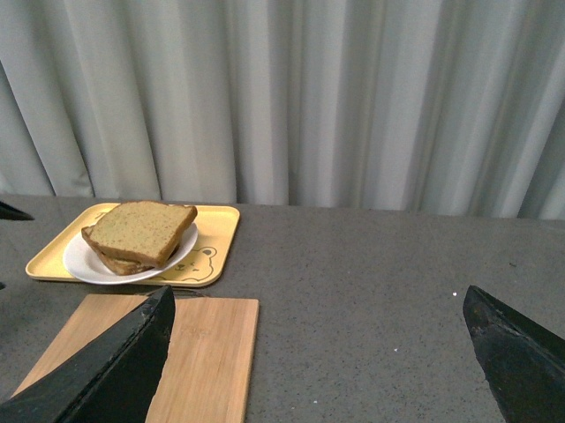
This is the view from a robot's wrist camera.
What's the z-distance of the point at (x=52, y=81) from the camera (cm)? Digits only.
Answer: 63.5
What is the distance between the camera and the point at (x=494, y=98) (cm)? Digits only.
Answer: 60.0
If I'm looking through this camera, how far away is the point at (x=206, y=106) (cm)? Digits only.
Answer: 62.7
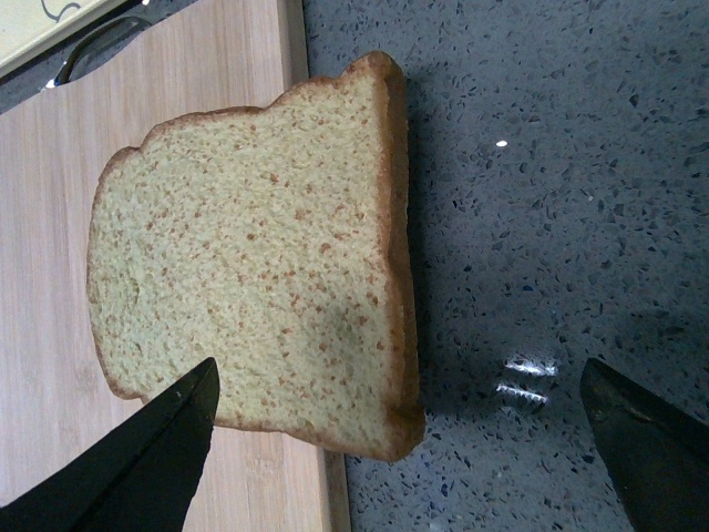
What's the z-distance of the point at (x=151, y=47) from the camera (cm)? Digits only.
Answer: 19.2
What is the distance between the camera and the point at (x=610, y=222) (cm)? Digits only.
Answer: 11.8
If I'm looking through this camera, how far away is the point at (x=343, y=193) (cm)? Digits only.
Answer: 12.6
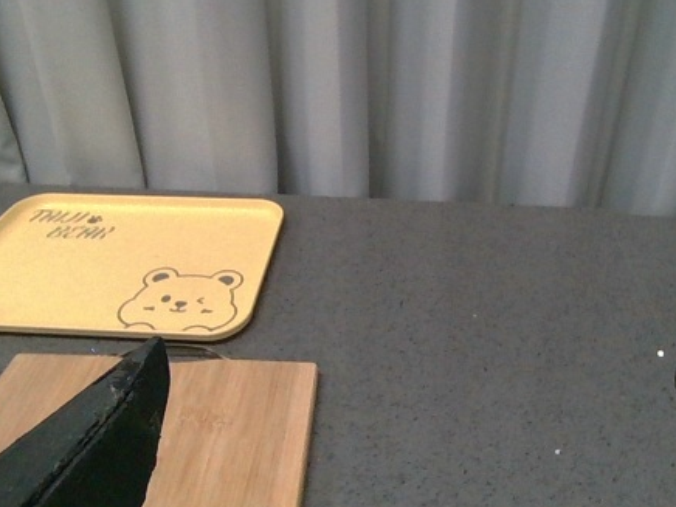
What's the z-distance of the point at (x=473, y=58) from the camera (cm)? Digits only.
Answer: 64.0
What is the distance between the camera and the point at (x=636, y=202) (cm)? Digits only.
Answer: 71.0
If I'm looking through this camera, how far away is the point at (x=321, y=5) (cm)? Digits only.
Answer: 61.1
